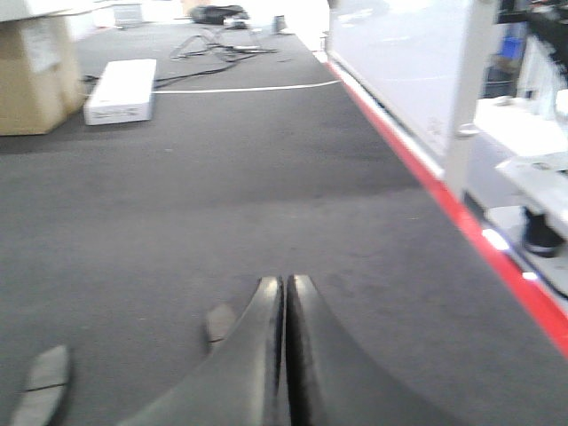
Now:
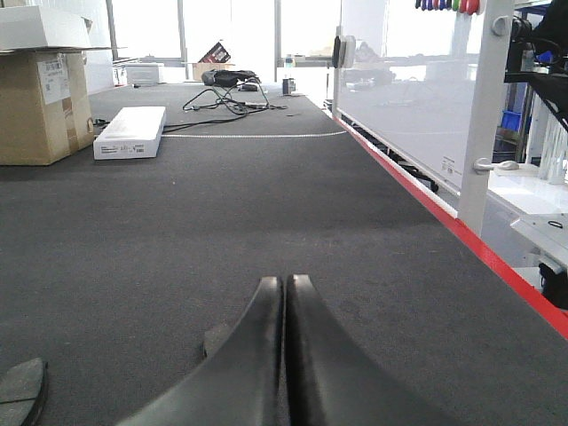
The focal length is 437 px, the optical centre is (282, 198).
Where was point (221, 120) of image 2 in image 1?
[212, 70]
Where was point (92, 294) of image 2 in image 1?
[102, 276]
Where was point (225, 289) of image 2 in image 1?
[223, 267]
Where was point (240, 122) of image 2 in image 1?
[231, 72]
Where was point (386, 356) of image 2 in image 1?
[366, 328]
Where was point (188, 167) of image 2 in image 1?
[182, 130]
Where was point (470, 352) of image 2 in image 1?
[439, 322]
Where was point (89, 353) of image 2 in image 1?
[105, 336]
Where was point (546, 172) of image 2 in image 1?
[537, 107]
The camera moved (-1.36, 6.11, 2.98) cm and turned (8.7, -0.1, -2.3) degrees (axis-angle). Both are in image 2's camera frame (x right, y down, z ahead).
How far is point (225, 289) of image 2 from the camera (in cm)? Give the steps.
Same point in image 1: (223, 267)
Lens distortion: small
Without the rotation = (223, 267) rotated by (-8.7, 0.1, 2.3) degrees = (217, 335)
Shift in y = 335 - 289 = 46 px
Pixels from centre = 335 - 198 = 137 px
Depth = (focal length · move down - pixels from centre · move ahead) / shift = (437 · 6.11 - 137 · 2.98) / 46 = (2670.07 - 408.26) / 46 = 2261.81 / 46 = 49.2 cm
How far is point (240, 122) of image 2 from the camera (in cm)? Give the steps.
Same point in image 1: (231, 72)
Lens distortion: small
Without the rotation = (231, 72) rotated by (-8.7, 0.1, 2.3) degrees = (237, 140)
Shift in y = 140 - 122 = 18 px
Pixels from centre = 140 - 198 = -58 px
Depth = (focal length · move down - pixels from centre · move ahead) / shift = (437 · 6.11 - (-58) · 2.98) / 18 = (2670.07 - (-172.84)) / 18 = 2842.91 / 18 = 157.9 cm
